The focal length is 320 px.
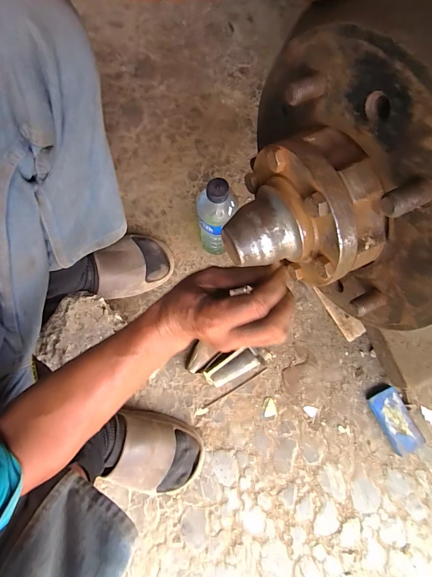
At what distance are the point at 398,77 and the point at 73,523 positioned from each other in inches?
19.58

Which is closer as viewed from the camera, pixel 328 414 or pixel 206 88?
pixel 328 414

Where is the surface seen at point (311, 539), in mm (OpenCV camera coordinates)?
(162, 427, 563)

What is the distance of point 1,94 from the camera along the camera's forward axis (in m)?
0.231

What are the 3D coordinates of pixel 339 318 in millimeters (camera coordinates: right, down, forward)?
(243, 58, 639)

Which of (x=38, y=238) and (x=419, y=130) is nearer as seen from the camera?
(x=419, y=130)

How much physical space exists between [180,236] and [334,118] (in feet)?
1.578

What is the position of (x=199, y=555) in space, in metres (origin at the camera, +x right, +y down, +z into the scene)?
(-0.029, 0.448, 0.551)

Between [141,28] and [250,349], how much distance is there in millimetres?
818

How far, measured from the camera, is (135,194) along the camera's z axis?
2.266ft

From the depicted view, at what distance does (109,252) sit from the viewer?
23.42 inches

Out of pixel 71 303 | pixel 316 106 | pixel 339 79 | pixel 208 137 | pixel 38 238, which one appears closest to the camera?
pixel 339 79

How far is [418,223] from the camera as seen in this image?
0.184 meters

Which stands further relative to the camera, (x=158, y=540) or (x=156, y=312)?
(x=158, y=540)

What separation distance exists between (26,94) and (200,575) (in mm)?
715

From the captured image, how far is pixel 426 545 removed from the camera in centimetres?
55.4

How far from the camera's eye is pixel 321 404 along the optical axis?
24.33 inches

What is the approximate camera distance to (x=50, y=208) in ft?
1.145

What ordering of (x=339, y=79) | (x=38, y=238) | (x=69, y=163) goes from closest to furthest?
1. (x=339, y=79)
2. (x=69, y=163)
3. (x=38, y=238)

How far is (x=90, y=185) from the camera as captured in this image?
393mm

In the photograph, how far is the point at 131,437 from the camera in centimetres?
53.8

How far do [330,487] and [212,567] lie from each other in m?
0.240

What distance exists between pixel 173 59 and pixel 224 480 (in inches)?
36.32
